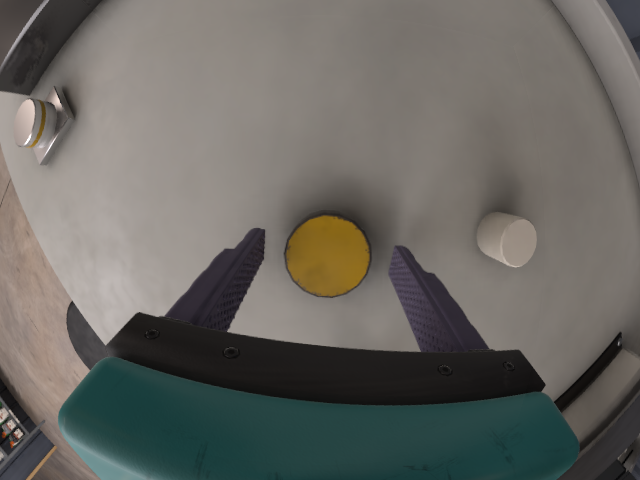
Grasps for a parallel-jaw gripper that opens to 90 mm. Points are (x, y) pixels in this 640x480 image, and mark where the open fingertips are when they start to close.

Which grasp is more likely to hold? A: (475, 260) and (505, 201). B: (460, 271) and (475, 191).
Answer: A

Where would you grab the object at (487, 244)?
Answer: [[488, 268], [508, 202]]

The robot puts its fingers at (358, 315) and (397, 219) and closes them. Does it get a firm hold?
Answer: No

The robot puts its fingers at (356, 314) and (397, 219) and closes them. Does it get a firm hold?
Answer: No

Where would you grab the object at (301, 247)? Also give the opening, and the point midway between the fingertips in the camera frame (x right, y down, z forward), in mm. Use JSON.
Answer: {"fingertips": [[273, 254], [381, 246]], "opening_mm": 85, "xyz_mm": [6, 8, 222]}

